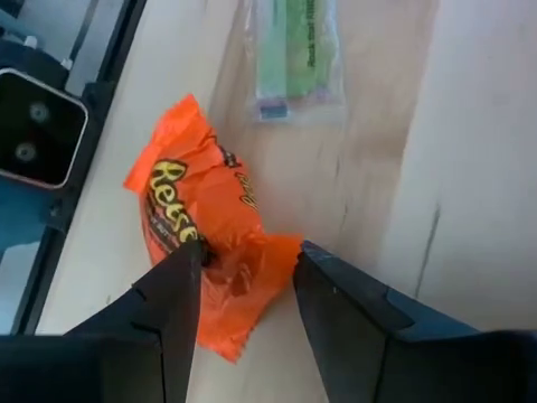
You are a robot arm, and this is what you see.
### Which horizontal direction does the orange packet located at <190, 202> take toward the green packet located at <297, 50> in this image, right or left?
right

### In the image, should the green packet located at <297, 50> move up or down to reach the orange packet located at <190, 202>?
down

